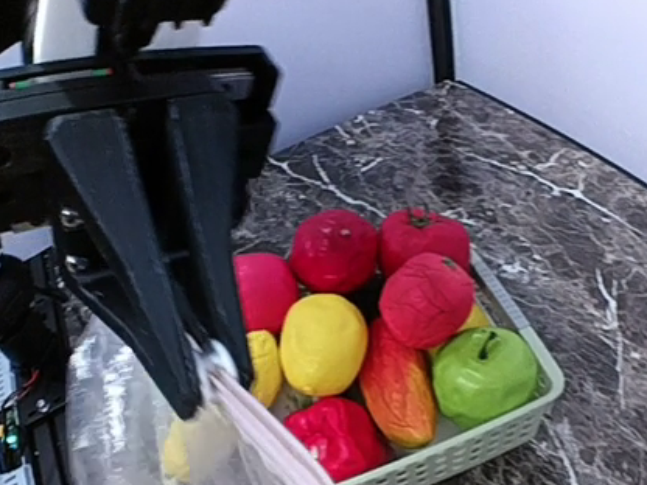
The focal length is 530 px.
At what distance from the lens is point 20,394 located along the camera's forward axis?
517 mm

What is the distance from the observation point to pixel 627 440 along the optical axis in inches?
14.64

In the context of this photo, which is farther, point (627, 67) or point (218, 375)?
point (627, 67)

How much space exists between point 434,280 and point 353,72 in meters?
0.57

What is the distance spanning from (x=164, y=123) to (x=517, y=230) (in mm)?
511

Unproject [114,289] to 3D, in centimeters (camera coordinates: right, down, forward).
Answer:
(-6.1, 1.3, 14.6)

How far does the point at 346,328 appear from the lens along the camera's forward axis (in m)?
0.37

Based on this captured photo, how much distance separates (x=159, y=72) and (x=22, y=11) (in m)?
0.12

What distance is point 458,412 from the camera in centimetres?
34.6

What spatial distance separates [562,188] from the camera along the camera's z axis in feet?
2.03

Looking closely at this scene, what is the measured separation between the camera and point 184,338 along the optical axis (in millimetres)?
119

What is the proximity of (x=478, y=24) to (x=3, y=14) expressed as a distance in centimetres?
75.5

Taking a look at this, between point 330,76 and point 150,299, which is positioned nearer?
point 150,299

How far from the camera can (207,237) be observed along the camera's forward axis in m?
0.13

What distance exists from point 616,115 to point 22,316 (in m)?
0.76

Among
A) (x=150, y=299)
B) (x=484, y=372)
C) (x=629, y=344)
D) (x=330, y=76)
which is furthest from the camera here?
(x=330, y=76)

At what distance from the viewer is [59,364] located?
54.4 centimetres

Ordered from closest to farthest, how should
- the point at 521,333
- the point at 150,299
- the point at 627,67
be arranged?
the point at 150,299
the point at 521,333
the point at 627,67

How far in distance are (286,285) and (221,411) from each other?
0.29 meters

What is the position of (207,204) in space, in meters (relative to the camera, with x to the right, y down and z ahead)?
(-0.029, -0.010, 0.131)

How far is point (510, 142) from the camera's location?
28.04 inches

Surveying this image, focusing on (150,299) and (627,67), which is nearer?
(150,299)

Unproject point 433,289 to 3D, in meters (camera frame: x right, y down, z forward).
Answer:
(0.075, 0.032, 0.356)
